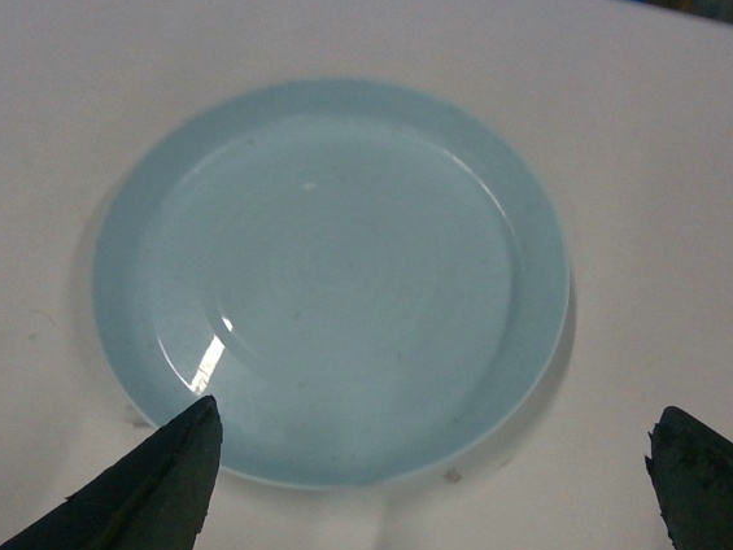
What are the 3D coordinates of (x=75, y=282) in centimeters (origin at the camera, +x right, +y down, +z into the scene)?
(-11.8, 0.3, 21.7)

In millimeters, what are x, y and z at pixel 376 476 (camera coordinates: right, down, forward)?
(3, 70, 176)

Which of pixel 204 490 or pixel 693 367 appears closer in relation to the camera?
pixel 204 490

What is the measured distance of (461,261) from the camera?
223 millimetres

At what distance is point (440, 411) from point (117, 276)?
138 mm

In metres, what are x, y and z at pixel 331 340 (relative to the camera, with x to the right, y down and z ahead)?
(-0.014, 0.026, 0.204)

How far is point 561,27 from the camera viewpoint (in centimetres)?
30.5

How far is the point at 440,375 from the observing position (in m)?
0.20

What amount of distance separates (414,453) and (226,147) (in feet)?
0.53

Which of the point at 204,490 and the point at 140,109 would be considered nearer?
the point at 204,490

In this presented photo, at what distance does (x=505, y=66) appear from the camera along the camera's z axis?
286 millimetres

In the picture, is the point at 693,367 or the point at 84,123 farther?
the point at 84,123

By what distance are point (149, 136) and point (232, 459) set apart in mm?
162

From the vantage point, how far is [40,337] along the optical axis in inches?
8.04

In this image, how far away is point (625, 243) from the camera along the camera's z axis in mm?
230

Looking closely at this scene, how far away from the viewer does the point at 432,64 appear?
286 millimetres

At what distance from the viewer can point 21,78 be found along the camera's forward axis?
0.904 ft

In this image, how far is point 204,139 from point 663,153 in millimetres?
225

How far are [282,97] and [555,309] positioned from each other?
157 mm

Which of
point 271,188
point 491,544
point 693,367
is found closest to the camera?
point 491,544

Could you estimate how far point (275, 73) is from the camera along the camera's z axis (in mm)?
280

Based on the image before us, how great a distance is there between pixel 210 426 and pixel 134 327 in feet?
0.41

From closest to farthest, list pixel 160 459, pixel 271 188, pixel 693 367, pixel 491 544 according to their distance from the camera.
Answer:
1. pixel 160 459
2. pixel 491 544
3. pixel 693 367
4. pixel 271 188
